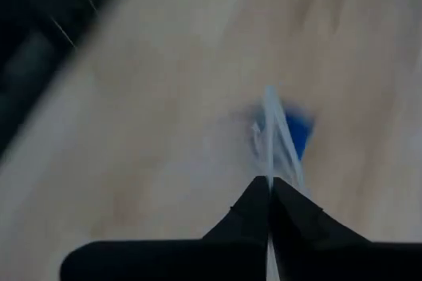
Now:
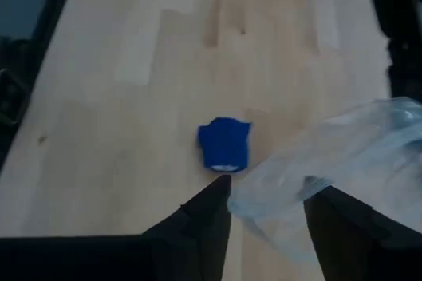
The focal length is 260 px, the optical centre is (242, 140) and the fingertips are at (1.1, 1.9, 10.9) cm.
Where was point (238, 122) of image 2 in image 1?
[301, 117]
